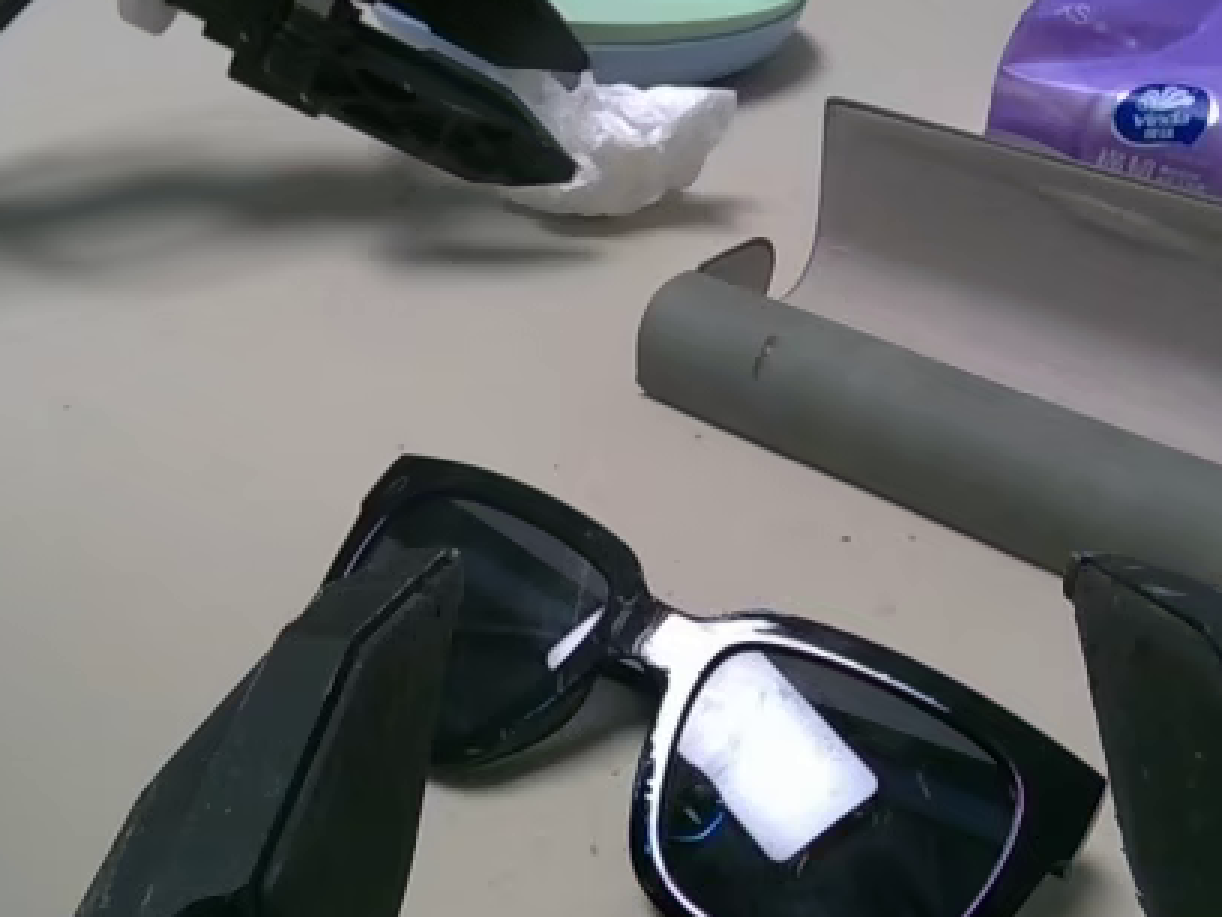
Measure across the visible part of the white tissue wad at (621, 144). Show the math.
Real span: about 3.8 cm
Opposite edges: (621, 85), (621, 214)
Span in pixels = 214 - 85 = 129 px
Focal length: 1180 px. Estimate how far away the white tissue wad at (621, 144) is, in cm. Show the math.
Depth = focal length * real span / span in pixels = 1180 * 3.8 / 129 = 34.8 cm
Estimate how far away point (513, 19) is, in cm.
33.3
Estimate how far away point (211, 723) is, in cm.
8.9
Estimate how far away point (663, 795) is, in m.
0.175
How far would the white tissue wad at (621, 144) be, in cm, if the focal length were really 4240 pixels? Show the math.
Depth = focal length * real span / span in pixels = 4240 * 3.8 / 129 = 124.9 cm
